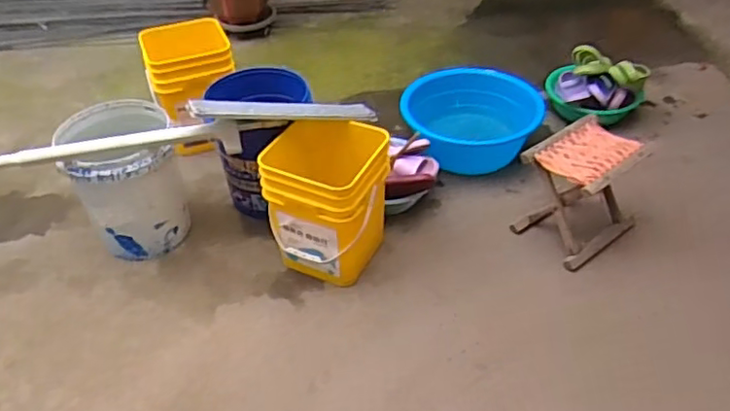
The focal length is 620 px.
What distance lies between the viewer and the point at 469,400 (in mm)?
1340

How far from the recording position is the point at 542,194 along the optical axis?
1767 mm

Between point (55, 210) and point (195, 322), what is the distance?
0.650 metres

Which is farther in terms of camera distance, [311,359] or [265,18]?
[265,18]

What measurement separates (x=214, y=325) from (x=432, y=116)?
88.3 centimetres

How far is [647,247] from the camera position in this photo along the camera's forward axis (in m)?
1.580

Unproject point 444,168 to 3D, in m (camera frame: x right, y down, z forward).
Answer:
(0.236, -0.109, 1.838)

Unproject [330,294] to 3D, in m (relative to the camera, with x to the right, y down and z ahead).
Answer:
(-0.089, 0.227, 1.573)

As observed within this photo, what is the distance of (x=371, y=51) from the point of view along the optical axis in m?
2.384

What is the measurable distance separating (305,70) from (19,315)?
52.06 inches

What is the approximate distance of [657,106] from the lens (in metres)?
2.101

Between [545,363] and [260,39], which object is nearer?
[545,363]

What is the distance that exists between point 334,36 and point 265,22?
31.3 centimetres

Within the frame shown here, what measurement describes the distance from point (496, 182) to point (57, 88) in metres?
1.624

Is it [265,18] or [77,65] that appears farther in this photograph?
[265,18]

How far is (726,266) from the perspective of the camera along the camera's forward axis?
148.9 centimetres

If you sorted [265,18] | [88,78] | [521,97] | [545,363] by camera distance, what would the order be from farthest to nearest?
[265,18] → [88,78] → [521,97] → [545,363]

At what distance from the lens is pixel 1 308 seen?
1.590 m

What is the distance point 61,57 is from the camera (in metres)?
2.344

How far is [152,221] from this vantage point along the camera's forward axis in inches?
63.90

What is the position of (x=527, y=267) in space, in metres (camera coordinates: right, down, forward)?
(0.419, 0.161, 1.606)

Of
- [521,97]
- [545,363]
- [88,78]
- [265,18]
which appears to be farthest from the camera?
[265,18]

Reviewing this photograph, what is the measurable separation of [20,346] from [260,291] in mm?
587
